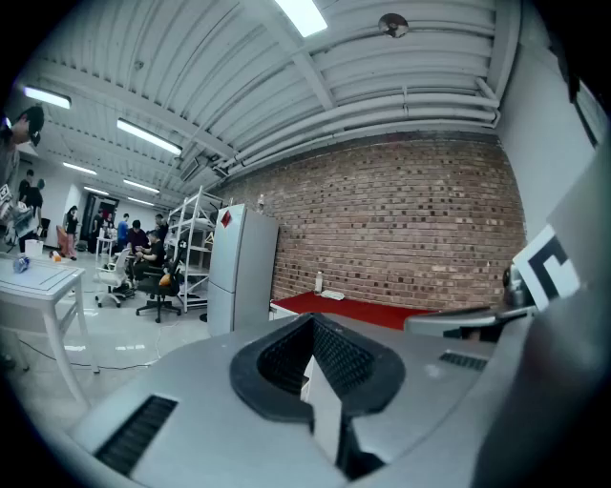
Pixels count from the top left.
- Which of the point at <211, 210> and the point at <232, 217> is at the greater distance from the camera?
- the point at <211, 210>
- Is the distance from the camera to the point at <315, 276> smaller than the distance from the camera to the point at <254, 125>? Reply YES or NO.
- YES
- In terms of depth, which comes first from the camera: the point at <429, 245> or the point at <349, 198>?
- the point at <429, 245>
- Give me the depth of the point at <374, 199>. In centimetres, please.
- about 128 cm
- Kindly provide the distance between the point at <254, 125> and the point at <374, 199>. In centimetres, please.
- about 198 cm
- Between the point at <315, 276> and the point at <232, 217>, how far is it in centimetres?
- about 103 cm
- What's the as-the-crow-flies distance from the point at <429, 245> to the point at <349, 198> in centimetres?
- about 85 cm
